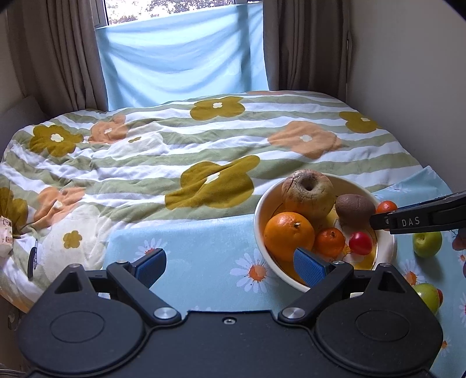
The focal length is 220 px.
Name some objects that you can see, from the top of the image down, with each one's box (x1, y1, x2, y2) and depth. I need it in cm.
brown curtain: [263, 0, 349, 101], 102.6 cm
light blue cloth: [96, 3, 268, 110], 114.3 cm
striped floral blanket: [0, 91, 421, 311], 72.0 cm
light blue cloth: [104, 167, 466, 378], 26.6 cm
white bowl: [254, 174, 396, 292], 29.2 cm
brown kiwi: [335, 194, 376, 228], 26.1 cm
orange fruit: [376, 200, 398, 214], 20.3 cm
orange fruit: [263, 212, 315, 262], 22.9 cm
orange fruit: [314, 228, 345, 258], 23.7 cm

